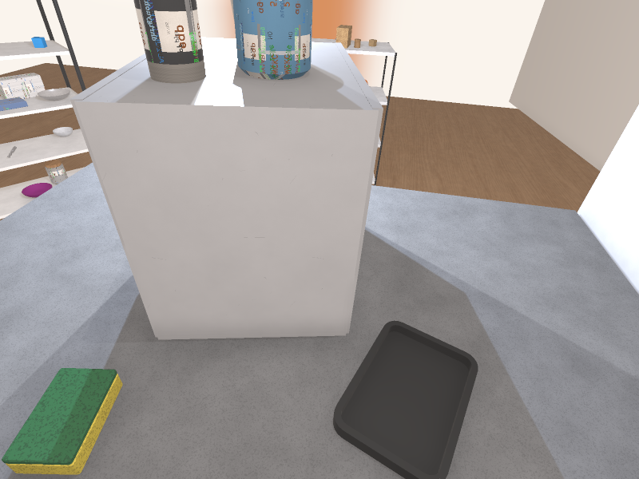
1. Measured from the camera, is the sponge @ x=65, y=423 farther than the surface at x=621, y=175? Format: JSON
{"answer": false}
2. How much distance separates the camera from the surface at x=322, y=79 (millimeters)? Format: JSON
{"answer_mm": 348}
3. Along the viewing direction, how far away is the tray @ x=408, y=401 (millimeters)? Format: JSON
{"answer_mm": 379}
